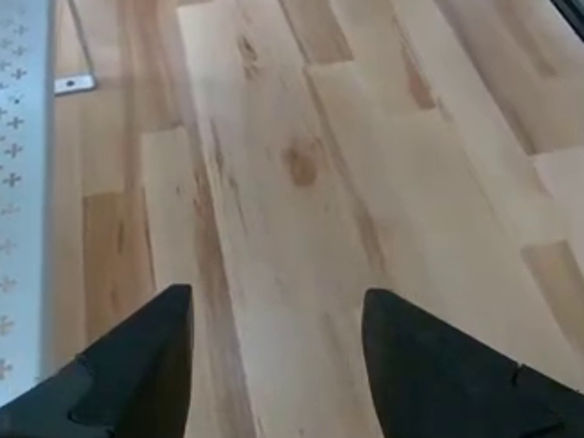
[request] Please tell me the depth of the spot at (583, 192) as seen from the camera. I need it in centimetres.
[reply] 40.6 cm.
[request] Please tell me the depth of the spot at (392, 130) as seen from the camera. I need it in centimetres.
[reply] 43.3 cm.
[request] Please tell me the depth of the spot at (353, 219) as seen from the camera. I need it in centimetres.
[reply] 38.8 cm.
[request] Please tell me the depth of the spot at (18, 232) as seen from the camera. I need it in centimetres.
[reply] 21.3 cm.
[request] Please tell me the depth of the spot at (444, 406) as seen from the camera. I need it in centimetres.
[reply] 7.8 cm.
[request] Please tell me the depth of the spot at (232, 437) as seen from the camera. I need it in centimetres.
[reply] 30.8 cm.
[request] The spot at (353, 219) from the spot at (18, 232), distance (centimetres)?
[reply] 22.6 cm.
